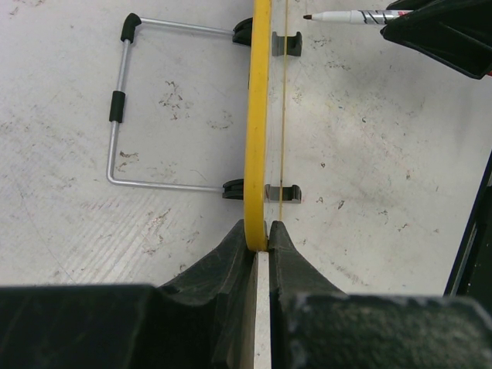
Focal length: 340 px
Input: How far does the marker sit from the gripper fingertips?
Output: 18.5 cm.
